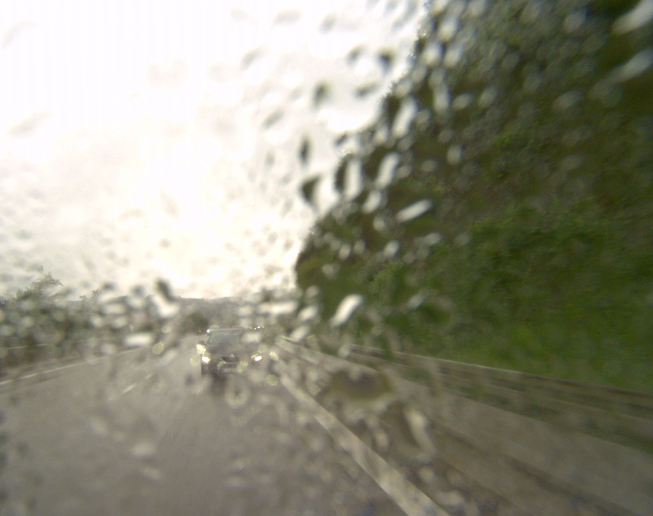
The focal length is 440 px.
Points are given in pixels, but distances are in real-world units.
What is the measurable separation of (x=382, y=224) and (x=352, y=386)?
24.6 m

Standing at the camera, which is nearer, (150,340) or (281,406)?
(281,406)

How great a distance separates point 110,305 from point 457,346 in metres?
53.1

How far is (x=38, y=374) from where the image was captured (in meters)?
13.2

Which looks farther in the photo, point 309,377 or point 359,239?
point 359,239

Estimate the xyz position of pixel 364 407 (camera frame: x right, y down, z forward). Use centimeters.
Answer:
(59, 256, 751)

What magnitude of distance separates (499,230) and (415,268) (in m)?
9.47

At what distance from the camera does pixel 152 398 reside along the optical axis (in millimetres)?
8830

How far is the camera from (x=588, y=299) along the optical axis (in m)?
8.73

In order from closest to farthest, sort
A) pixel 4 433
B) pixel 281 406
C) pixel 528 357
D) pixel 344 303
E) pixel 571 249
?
pixel 4 433, pixel 281 406, pixel 528 357, pixel 571 249, pixel 344 303

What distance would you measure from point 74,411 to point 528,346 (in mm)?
9251

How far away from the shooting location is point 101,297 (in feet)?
175

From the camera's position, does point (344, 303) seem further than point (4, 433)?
Yes

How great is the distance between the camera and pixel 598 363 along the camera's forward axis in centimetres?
767

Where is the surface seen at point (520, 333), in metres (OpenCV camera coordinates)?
(3.88, 1.67, 10.26)

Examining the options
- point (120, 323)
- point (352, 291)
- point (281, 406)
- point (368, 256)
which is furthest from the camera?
point (120, 323)

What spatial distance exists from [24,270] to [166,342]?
13750 mm

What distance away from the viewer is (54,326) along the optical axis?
30.6m

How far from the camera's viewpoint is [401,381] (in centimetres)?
865

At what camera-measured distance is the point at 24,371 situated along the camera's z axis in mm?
13242

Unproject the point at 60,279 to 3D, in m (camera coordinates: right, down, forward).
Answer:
(-23.45, 1.51, 34.48)

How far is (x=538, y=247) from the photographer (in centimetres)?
1379

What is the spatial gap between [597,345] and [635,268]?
1.78 m
